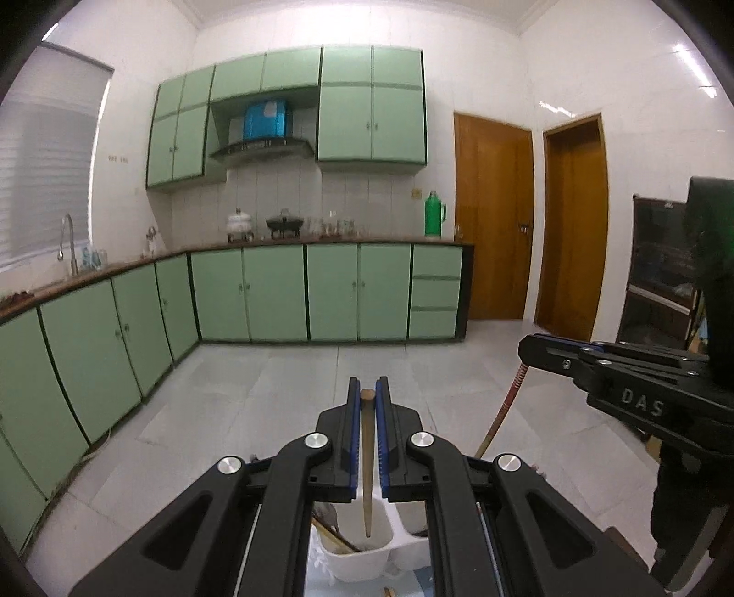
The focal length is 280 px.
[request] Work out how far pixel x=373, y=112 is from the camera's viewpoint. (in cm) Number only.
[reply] 165.3
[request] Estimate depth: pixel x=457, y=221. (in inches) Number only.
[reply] 93.2
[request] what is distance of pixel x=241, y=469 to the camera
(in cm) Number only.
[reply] 6.4
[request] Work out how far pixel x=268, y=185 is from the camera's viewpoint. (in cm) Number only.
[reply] 218.6
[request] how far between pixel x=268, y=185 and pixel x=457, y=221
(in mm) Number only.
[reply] 1719
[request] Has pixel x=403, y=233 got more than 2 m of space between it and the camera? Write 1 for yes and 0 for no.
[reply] 1
